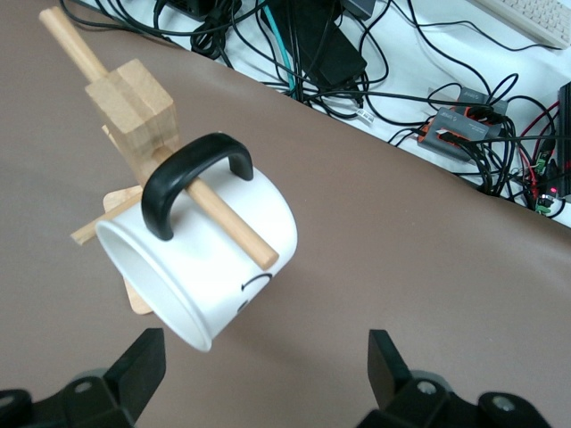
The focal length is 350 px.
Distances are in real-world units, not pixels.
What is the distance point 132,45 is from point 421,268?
0.551 m

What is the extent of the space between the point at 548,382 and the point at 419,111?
1.591 ft

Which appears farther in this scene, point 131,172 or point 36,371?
point 131,172

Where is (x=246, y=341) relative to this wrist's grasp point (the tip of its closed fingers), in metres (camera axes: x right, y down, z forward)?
(-0.044, 0.100, 0.287)

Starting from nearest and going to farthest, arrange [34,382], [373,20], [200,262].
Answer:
[200,262] → [34,382] → [373,20]

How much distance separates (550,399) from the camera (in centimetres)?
53.0

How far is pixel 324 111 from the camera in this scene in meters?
0.567

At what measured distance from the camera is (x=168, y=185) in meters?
0.151

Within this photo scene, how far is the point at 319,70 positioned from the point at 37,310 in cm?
50.9

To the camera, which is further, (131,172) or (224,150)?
(131,172)

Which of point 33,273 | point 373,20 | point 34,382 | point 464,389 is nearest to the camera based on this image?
point 34,382

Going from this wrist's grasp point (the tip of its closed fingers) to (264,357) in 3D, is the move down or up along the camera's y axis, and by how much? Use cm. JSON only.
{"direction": "down", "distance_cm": 12.1}

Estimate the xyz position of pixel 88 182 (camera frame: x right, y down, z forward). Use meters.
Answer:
(-0.263, -0.047, 0.453)

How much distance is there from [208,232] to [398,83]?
21.91 inches

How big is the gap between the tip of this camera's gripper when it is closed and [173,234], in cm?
7.2

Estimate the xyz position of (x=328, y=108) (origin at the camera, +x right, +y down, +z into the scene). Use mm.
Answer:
(66, -180, 567)

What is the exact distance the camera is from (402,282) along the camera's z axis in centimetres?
52.0

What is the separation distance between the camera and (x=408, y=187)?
0.560 m

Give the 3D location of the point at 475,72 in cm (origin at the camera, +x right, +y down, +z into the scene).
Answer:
(36.0, -27.9, 65.8)

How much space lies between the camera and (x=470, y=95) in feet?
1.972

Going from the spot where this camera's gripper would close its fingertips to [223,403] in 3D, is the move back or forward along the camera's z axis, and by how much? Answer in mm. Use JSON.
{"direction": "forward", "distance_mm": 264}

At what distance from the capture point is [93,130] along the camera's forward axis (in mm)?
469

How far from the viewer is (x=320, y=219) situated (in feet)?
1.686

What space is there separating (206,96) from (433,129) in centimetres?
36.7

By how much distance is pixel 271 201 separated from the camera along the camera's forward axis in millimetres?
203

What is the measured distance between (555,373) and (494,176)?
12.98 inches

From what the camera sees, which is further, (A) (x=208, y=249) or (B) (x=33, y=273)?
(B) (x=33, y=273)
